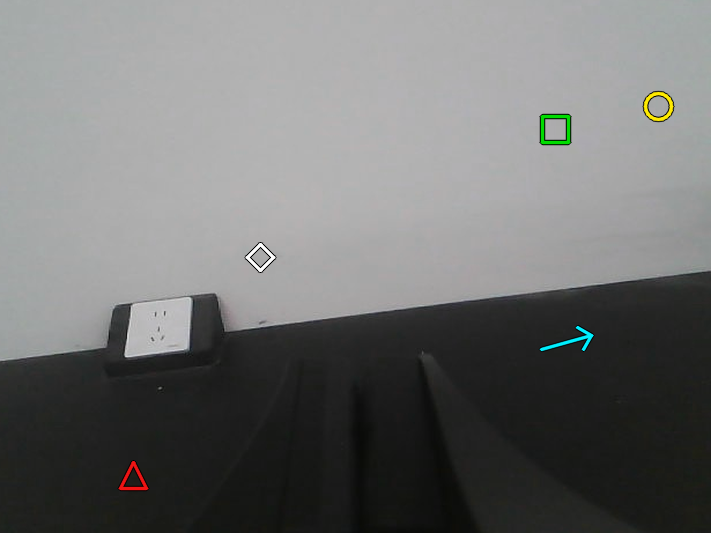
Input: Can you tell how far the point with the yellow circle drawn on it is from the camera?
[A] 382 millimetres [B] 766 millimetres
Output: B
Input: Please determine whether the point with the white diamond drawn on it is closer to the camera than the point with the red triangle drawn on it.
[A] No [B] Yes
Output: A
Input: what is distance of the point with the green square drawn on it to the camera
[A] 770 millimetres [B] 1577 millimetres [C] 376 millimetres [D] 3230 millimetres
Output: A
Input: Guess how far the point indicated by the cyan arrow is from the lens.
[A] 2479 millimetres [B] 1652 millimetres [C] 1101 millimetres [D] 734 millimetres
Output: D
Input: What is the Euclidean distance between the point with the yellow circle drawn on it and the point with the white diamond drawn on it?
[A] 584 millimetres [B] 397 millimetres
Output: A
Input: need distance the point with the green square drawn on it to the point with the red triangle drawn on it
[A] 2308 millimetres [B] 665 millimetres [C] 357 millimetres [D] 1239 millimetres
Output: B
